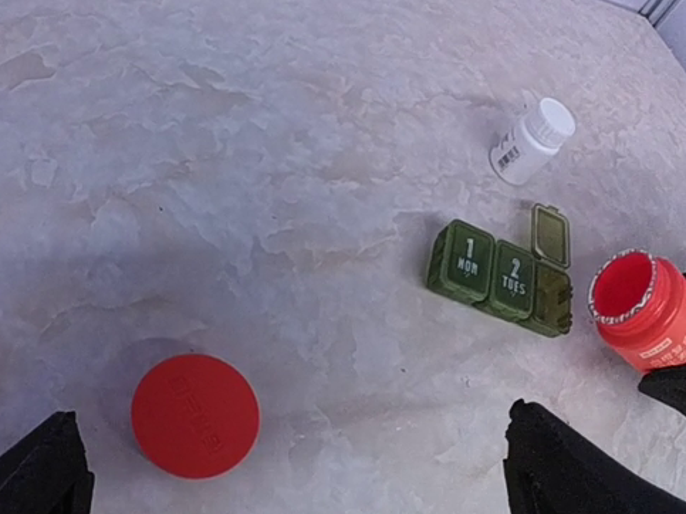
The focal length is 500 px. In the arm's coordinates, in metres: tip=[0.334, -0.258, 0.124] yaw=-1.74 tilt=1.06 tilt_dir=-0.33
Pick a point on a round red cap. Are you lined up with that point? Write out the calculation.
Round red cap: pixel (195, 412)
Where the gripper would land if it went straight down: (227, 463)
Offset right in the image ≈ -0.013 m
Offset up in the image ≈ 0.020 m
Image right, in the arm's axes = (cos(yaw), sin(yaw)) = (cos(-1.74), sin(-1.74)) = (-0.168, -0.986)
Image up, in the arm's axes = (-sin(yaw), cos(yaw)) = (0.986, -0.168)
Move = offset right × image right + offset up × image up = -0.013 × (-0.168, -0.986) + 0.020 × (0.986, -0.168) = (0.022, 0.009) m
Target = tip + move = (0.334, -0.258) + (0.022, 0.009) = (0.356, -0.249) m
Length of the move = √(0.022² + 0.009²) = 0.024 m
Lined up (within 0.02 m)? 0.024 ≥ 0.02, so no
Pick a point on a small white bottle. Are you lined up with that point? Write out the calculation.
Small white bottle: pixel (541, 129)
Where the gripper would land if it went straight down: (227, 463)
Offset right in the image ≈ 0.176 m
Offset up in the image ≈ 0.173 m
Image right, in the arm's axes = (cos(yaw), sin(yaw)) = (cos(-1.74), sin(-1.74)) = (-0.168, -0.986)
Image up, in the arm's axes = (-sin(yaw), cos(yaw)) = (0.986, -0.168)
Move = offset right × image right + offset up × image up = 0.176 × (-0.168, -0.986) + 0.173 × (0.986, -0.168) = (0.141, -0.203) m
Target = tip + move = (0.334, -0.258) + (0.141, -0.203) = (0.475, -0.461) m
Length of the move = √(0.141² + (-0.203)²) = 0.247 m
Lined up (within 0.02 m)? 0.247 ≥ 0.02, so no
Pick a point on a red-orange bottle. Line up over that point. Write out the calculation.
Red-orange bottle: pixel (652, 317)
Where the gripper would land if it went straight down: (227, 463)
Offset right in the image ≈ 0.184 m
Offset up in the image ≈ 0.043 m
Image right, in the arm's axes = (cos(yaw), sin(yaw)) = (cos(-1.74), sin(-1.74)) = (-0.168, -0.986)
Image up, in the arm's axes = (-sin(yaw), cos(yaw)) = (0.986, -0.168)
Move = offset right × image right + offset up × image up = 0.184 × (-0.168, -0.986) + 0.043 × (0.986, -0.168) = (0.011, -0.189) m
Target = tip + move = (0.334, -0.258) + (0.011, -0.189) = (0.345, -0.447) m
Length of the move = √(0.011² + (-0.189)²) = 0.189 m
Lined up to begin with (within 0.02 m)? 0.189 ≥ 0.02, so no
